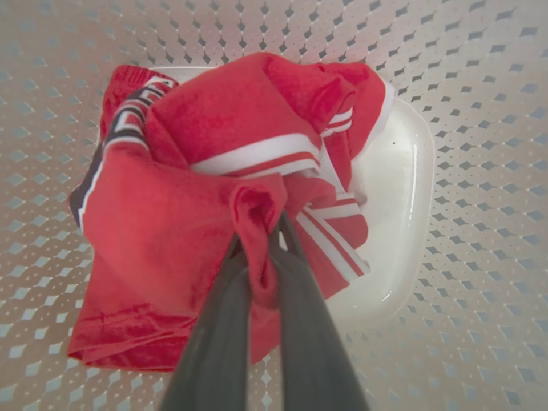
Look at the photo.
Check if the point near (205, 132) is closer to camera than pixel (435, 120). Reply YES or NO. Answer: YES
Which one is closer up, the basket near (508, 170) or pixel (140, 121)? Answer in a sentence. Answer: Comparing how far the basket near (508, 170) and pixel (140, 121) are from the camera, the nearer is pixel (140, 121).
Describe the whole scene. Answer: The view looks down into a pale basket whose sides are full of small holes. Red fabric with white stripes lies bunched up at the bottom, and a dark two-fingered gripper is pinching a fold of it.
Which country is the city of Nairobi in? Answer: Nairobi is in Kenya.
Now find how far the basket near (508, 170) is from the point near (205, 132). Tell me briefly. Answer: Straight-line distance, the point near (205, 132) to the basket near (508, 170): 16.7cm.
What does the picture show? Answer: A dark gripper holds part of a red garment with white stripes inside a pale basket with perforated sides.
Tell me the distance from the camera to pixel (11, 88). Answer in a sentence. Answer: Pixel (11, 88) is at a depth of 12.8cm.
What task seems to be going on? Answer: Moving laundry in or out of a basket
